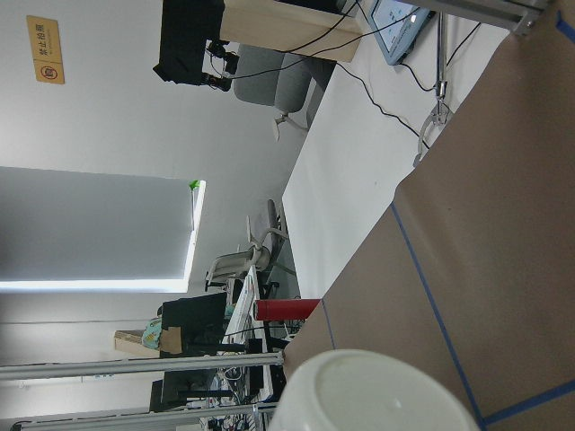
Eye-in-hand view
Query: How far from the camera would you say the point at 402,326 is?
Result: 76.3 cm, roughly.
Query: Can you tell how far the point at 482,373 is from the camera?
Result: Looks like 57.6 cm.
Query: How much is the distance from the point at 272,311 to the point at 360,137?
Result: About 58.1 cm.
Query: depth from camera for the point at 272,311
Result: It's about 127.5 cm away.
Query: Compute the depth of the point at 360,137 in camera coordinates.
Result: The point at 360,137 sits about 116.5 cm away.
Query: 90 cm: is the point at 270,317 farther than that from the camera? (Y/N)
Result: Y
